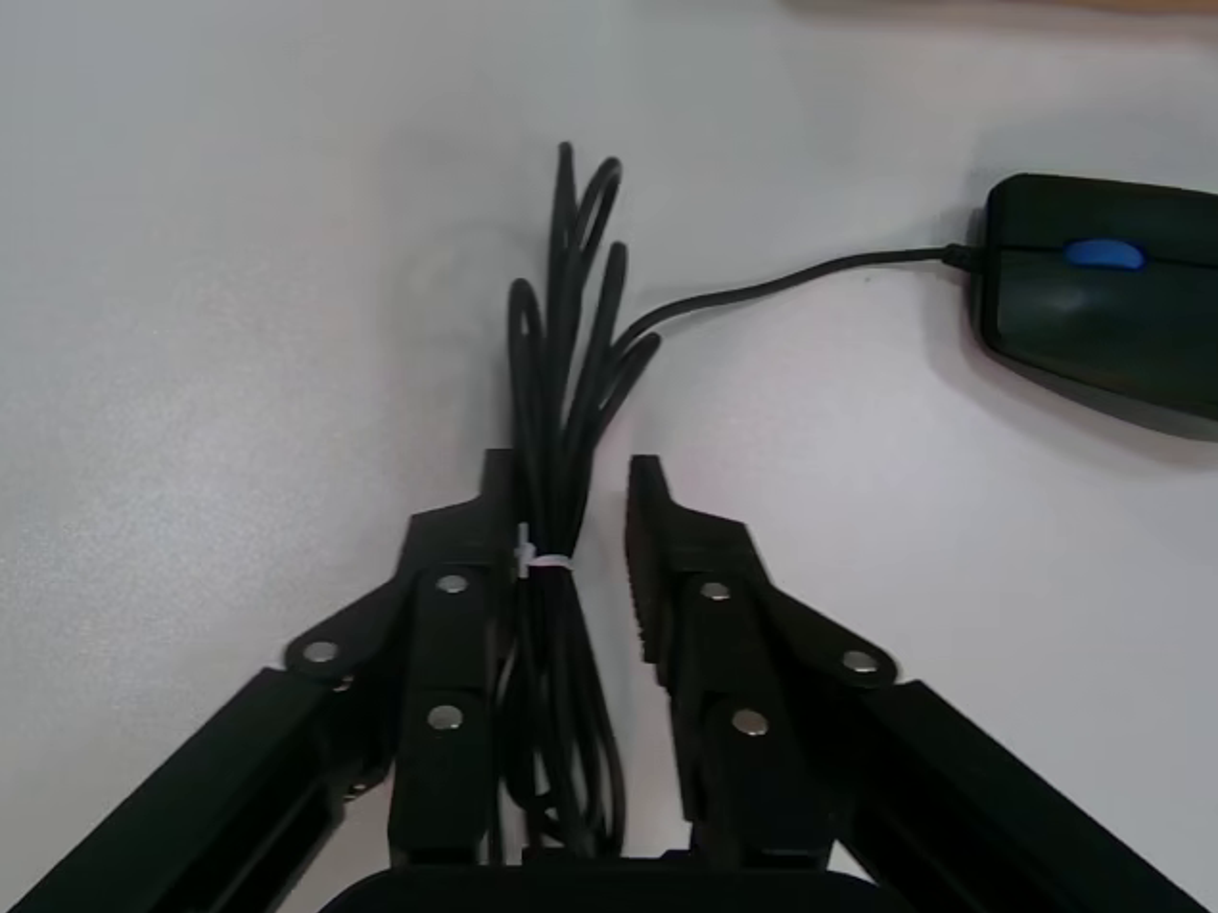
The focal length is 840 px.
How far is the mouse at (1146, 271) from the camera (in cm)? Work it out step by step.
Physical size ≈ 5.9 cm
Endpoints: (1130, 421), (1156, 184)
Size in pixels = √((1156 − 1130)² + (421 − 184)²) = 238 px
Distance from the camera = focal length × physical size ÷ size in pixels = 840 × 5.9 ÷ 238 = 20.8 cm
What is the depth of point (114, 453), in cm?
17.2
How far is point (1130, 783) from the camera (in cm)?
18.8
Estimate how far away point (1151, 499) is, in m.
0.20
